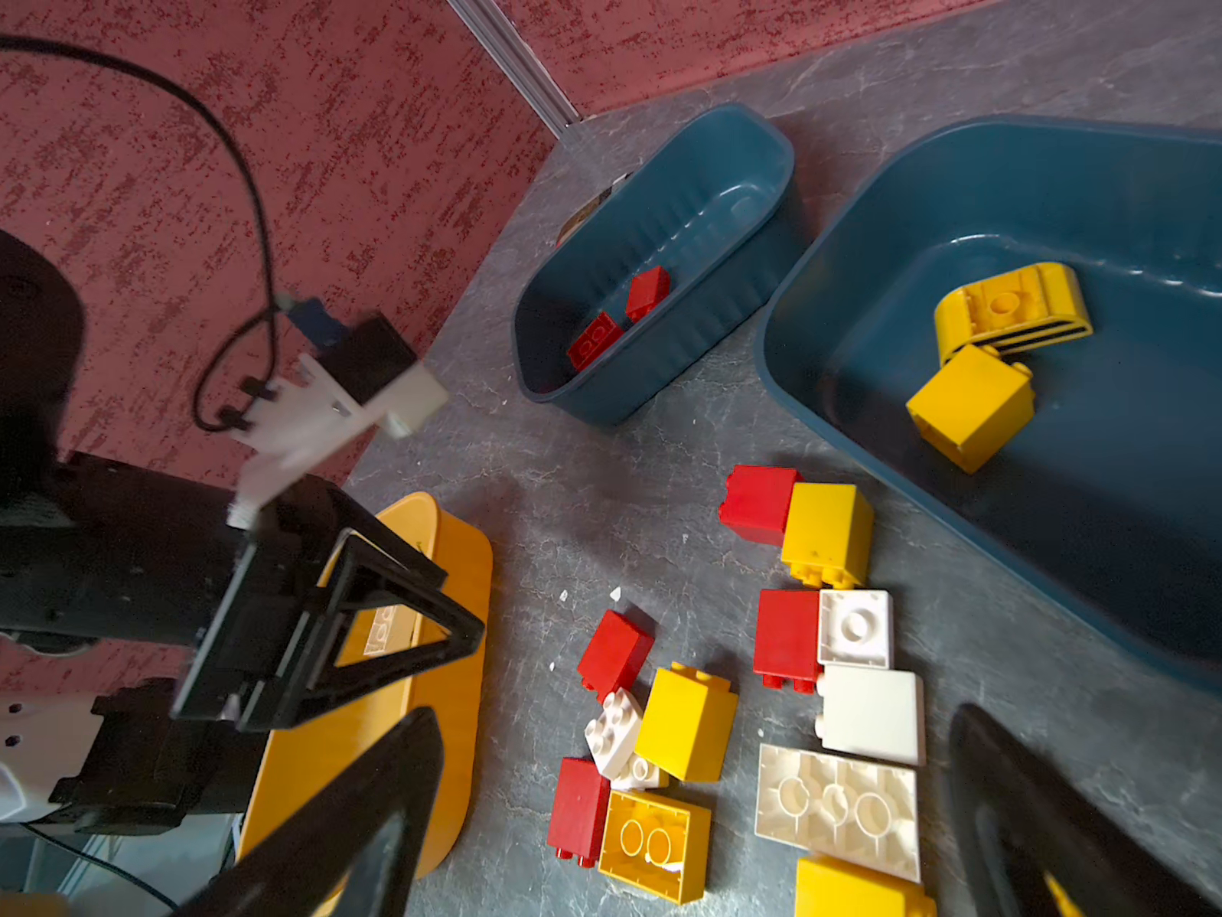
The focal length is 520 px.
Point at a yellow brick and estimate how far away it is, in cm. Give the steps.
Pixel: (828, 524)
Edge pixels: (821, 585), (834, 485)
Size in pixels = √((834 − 821)² + (585 − 485)²) = 101 px
True size ≈ 4.5 cm
Depth = focal length × true size / size in pixels = 520 × 4.5 / 101 = 23.2 cm
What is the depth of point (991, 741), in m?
0.082
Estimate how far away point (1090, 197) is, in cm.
23.2
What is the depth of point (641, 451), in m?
0.384
